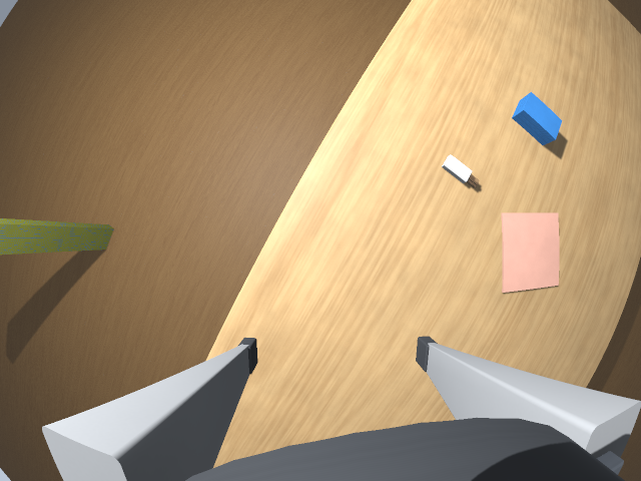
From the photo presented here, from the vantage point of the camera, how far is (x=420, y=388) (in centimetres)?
36.2

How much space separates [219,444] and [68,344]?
1.900m

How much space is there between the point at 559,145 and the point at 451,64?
0.211 metres

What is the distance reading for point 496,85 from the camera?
0.354m

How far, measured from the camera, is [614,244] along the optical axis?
1.135ft

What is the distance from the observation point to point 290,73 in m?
1.178

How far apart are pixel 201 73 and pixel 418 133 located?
4.118 feet

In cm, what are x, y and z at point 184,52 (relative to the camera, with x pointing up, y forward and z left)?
(93.3, 119.9, 67.5)

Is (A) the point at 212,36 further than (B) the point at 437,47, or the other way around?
(A) the point at 212,36

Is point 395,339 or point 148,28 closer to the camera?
point 395,339

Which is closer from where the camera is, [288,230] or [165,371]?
[288,230]

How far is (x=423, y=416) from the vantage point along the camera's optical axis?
1.187ft

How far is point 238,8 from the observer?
1.187m

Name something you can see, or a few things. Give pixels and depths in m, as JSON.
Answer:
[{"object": "tile", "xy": [530, 251], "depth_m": 0.351}, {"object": "block", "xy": [537, 119], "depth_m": 0.320}, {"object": "plug", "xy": [460, 171], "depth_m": 0.347}]

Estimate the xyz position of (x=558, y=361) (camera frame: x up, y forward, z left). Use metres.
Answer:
(-0.193, 0.352, -0.381)

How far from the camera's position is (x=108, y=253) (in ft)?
3.999

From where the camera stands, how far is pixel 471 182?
1.145 ft

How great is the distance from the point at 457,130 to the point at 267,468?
0.420m
